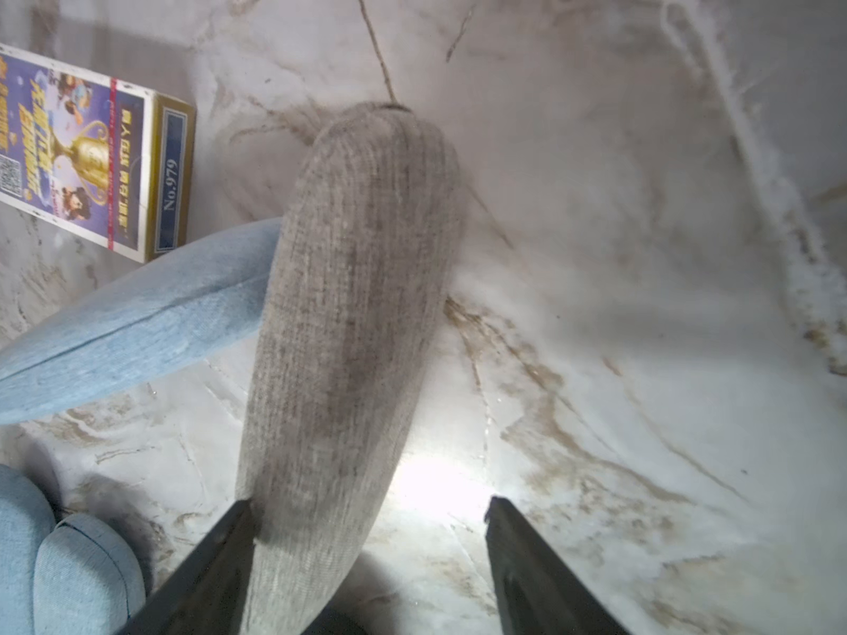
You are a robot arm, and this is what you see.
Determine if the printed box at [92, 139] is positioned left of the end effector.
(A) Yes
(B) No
(A) Yes
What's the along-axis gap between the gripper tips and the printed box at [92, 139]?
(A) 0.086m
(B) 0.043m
(A) 0.086m
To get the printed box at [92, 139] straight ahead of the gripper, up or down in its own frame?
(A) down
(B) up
(B) up
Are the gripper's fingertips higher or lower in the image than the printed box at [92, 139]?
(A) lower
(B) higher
(A) lower
